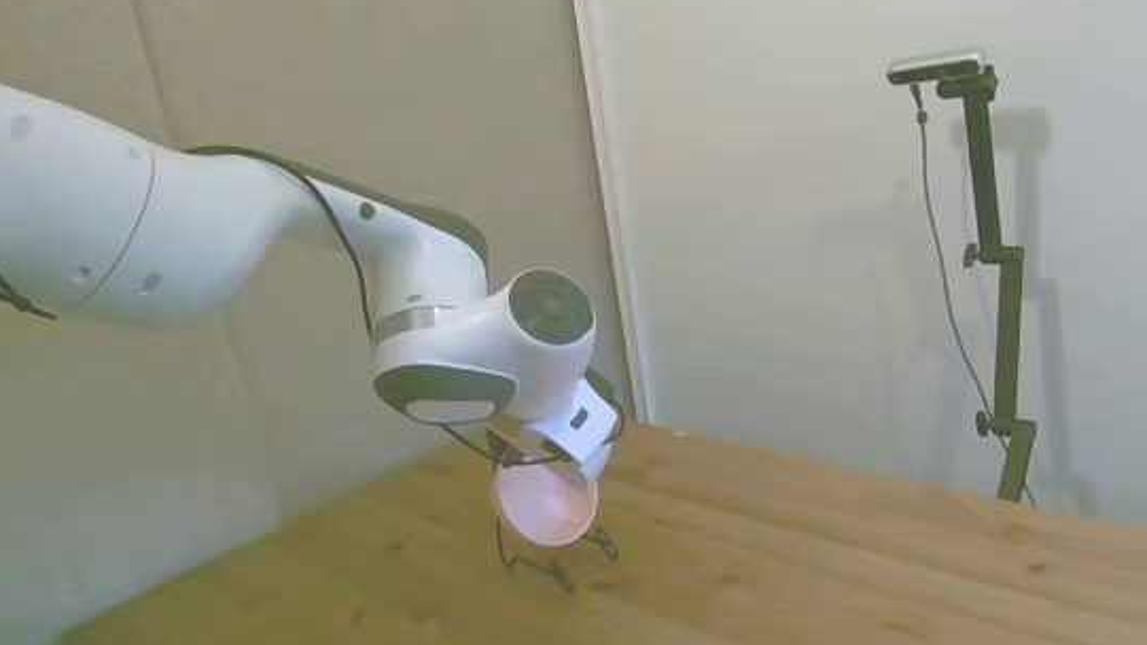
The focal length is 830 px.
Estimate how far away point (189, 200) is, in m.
0.481
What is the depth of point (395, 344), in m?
0.643
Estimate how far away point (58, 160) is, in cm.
42.6
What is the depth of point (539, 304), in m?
0.646
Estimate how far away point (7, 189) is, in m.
0.410
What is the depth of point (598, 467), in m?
0.800
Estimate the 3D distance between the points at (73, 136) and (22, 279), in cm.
7.9
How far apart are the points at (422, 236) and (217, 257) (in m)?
0.202
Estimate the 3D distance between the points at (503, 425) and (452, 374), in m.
0.126
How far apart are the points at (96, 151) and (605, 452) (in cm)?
48.6
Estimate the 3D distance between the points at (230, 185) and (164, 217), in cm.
5.8
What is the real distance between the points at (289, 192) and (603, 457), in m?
0.374
